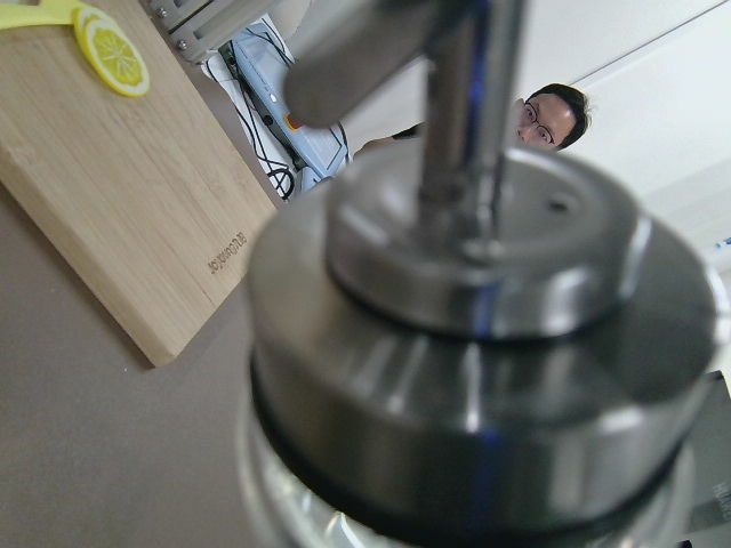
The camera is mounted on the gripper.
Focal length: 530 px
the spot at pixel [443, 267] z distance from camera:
6 in
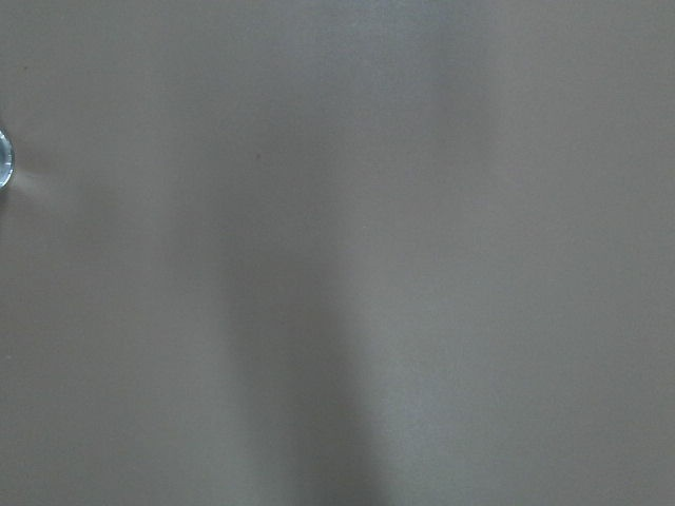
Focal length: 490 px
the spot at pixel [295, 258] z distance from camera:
15 in
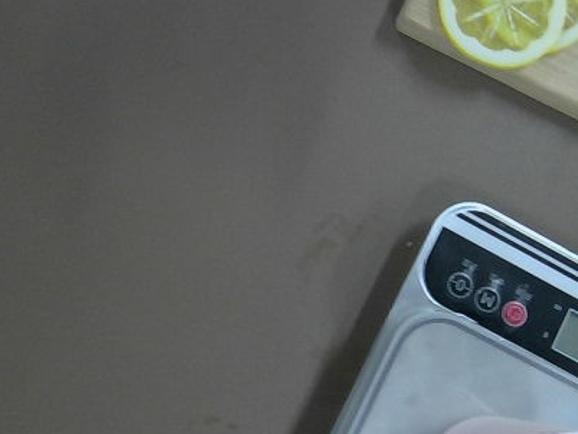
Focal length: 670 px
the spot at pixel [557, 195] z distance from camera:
13 in
